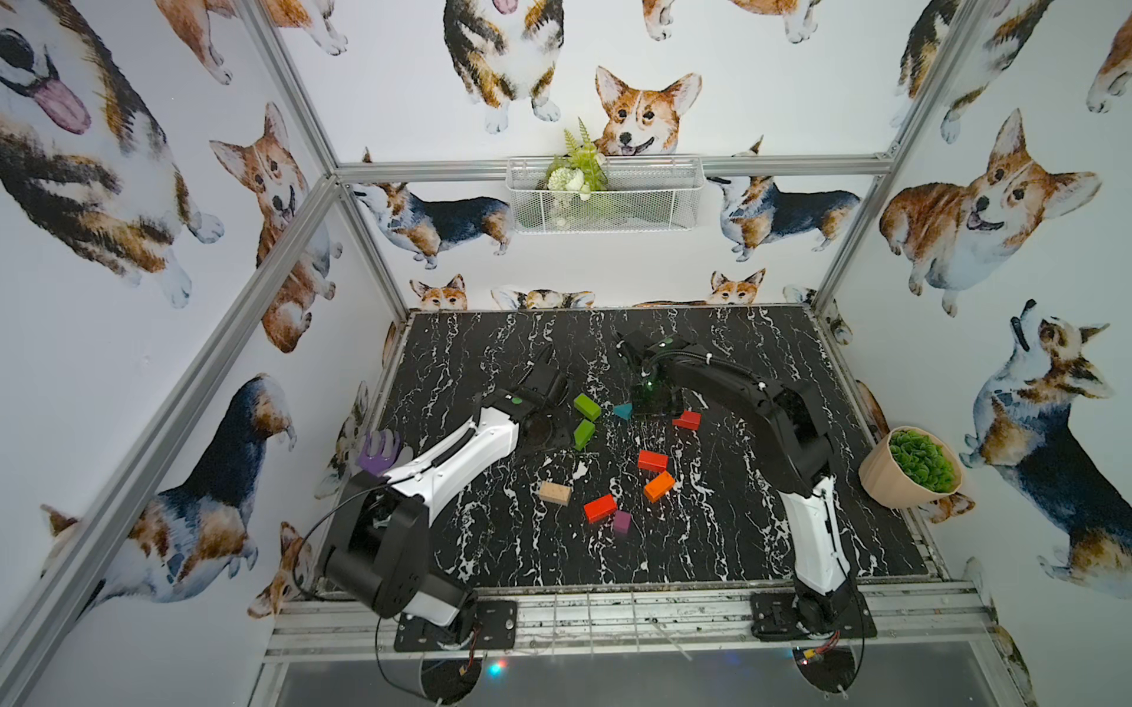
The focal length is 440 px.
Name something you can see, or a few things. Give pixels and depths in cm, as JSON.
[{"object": "purple cube block", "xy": [623, 519], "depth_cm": 86.2}, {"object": "red block", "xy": [649, 461], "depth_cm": 92.3}, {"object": "red block", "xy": [597, 510], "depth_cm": 85.6}, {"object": "orange block", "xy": [660, 486], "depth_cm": 88.8}, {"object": "natural wood block", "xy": [557, 494], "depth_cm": 87.7}]
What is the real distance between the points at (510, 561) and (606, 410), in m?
0.377
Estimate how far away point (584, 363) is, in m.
1.126
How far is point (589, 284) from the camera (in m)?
1.237
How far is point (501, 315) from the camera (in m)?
1.248
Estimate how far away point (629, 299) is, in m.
1.274
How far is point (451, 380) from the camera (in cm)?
109.7
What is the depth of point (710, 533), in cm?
85.4
